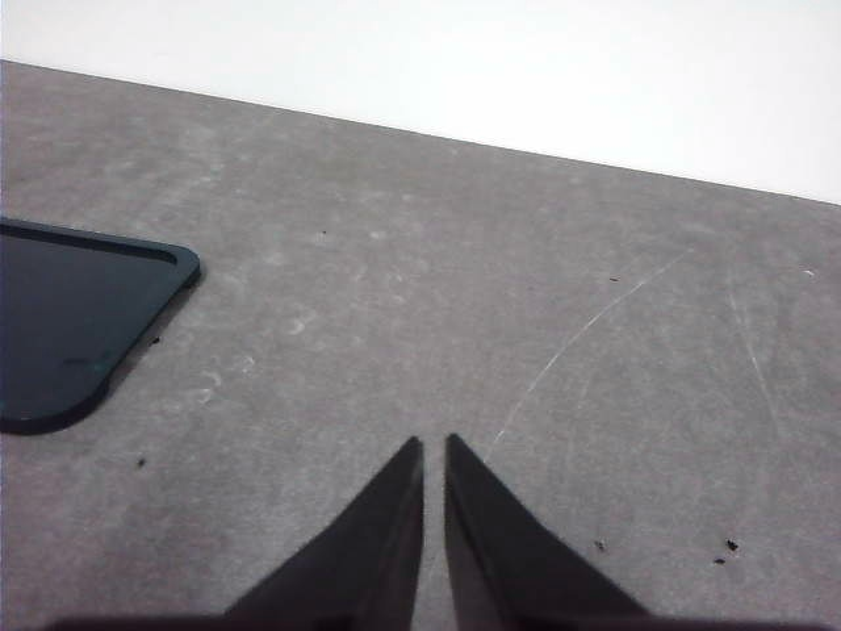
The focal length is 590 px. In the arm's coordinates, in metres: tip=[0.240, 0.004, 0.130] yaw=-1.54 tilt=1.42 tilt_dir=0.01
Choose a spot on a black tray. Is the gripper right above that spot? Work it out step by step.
Black tray: pixel (72, 322)
Going straight down, the gripper lands: below the image
Offset right in the image ≈ -0.181 m
Offset up in the image ≈ 0.178 m
Image right, in the arm's axes = (cos(yaw), sin(yaw)) = (cos(-1.54), sin(-1.54)) = (0.031, -1.000)
Image up, in the arm's axes = (-sin(yaw), cos(yaw)) = (1.000, 0.031)
Move = offset right × image right + offset up × image up = -0.181 × (0.031, -1.000) + 0.178 × (1.000, 0.031) = (0.172, 0.187) m
Goal = tip + move = (0.240, 0.004) + (0.172, 0.187) = (0.412, 0.191) m
Length of the move = √(0.172² + 0.187²) = 0.254 m
Lined up (within 0.02 m)? 0.254 ≥ 0.02, so no
